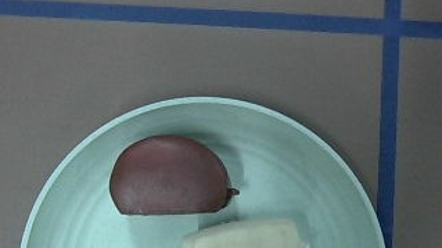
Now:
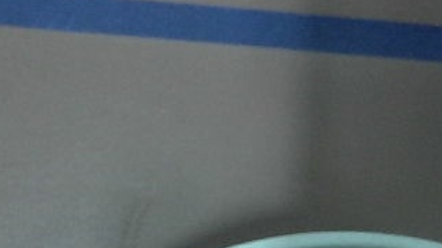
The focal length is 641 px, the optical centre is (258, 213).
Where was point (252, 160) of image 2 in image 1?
[169, 76]
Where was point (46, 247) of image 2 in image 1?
[75, 117]
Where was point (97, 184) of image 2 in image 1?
[98, 88]
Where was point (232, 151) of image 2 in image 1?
[159, 72]
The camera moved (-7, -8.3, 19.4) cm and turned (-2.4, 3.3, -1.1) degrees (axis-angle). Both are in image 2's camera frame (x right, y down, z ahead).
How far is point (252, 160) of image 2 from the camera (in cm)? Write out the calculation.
In image 1: (169, 76)
Lens distortion: small
Corrected for the turn = (169, 76) rotated by (2.4, -3.3, 1.1) degrees = (133, 44)
Disparity in x = 133 - 252 = -119 px
Pixels from centre = 133 - 258 = -125 px
Depth = (focal length · move right - pixels from centre · move ahead) / disparity = (641 · (-7) - (-125) · 19.4) / (-119) = (-4487 - (-2425)) / (-119) = -2062 / (-119) = 17.3 cm
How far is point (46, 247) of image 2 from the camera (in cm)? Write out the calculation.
In image 1: (75, 117)
Lens distortion: small
Corrected for the turn = (75, 117) rotated by (2.4, -3.3, 1.1) degrees = (35, 83)
Disparity in y = 83 - 247 = -164 px
Pixels from centre = 83 - 213 = -130 px
Depth = (focal length · move down - pixels from centre · move ahead) / disparity = (641 · (-8.3) - (-130) · 19.4) / (-164) = (-5320.3 - (-2522)) / (-164) = -2798.3 / (-164) = 17.1 cm
